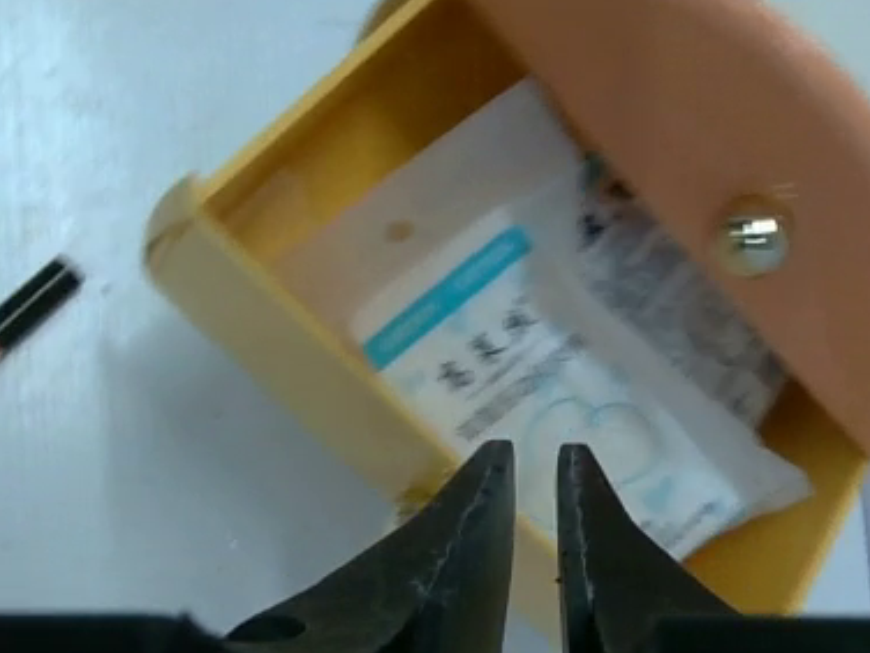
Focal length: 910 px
[request] I'm trying to figure out if the yellow drawer seen at x=426, y=65 or the round metal knob seen at x=750, y=244 is closer to the camera. Which?
[reply] the round metal knob
[request] Measure the straight-line distance from the round metal knob seen at x=750, y=244 to the yellow drawer seen at x=426, y=65. [cm]
[reply] 13 centimetres
[request] What width must the gripper clear to close on the round metal knob seen at x=750, y=244 in cm?
[reply] 2 centimetres
